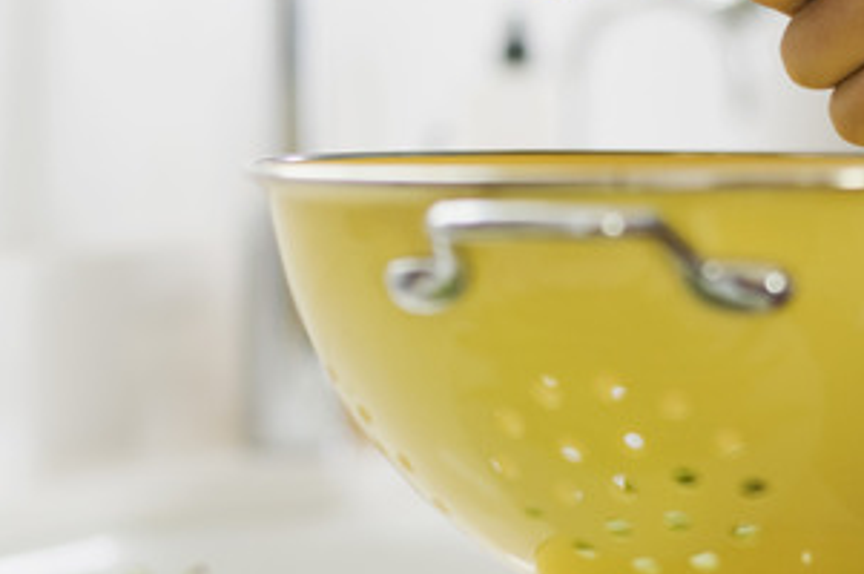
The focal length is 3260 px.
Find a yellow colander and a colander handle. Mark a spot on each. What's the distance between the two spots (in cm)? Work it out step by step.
Yellow colander: pixel (767, 394), depth ~ 82.7 cm
Colander handle: pixel (569, 225), depth ~ 77.0 cm
Offset in the image plane ~ 6.6 cm
Depth offset = 82.7 - 77.0 = 5.7 cm
Straight-line distance = sqrt(offset in the image plane**2 + depth offset**2) = sqrt(6.6**2 + 5.7**2) = 8.7 cm
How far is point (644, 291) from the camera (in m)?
0.815
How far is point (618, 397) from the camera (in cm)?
83.2
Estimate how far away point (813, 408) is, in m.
0.831
